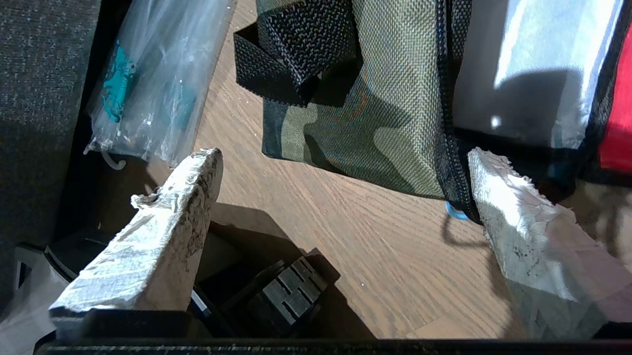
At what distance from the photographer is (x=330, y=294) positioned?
0.47m

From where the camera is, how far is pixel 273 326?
338mm

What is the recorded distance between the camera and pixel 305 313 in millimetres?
365

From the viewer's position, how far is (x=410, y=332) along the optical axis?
42.5 cm

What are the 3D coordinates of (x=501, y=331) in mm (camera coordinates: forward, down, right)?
(365, 178, 212)

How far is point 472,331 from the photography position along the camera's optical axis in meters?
0.38

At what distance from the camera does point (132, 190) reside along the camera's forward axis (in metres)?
0.65

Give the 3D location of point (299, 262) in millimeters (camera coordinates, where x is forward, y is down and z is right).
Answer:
(401, 106, -24)

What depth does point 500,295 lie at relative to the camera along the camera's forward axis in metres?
0.35

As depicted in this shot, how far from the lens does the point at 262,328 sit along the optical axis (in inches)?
13.17

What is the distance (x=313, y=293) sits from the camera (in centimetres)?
38.1
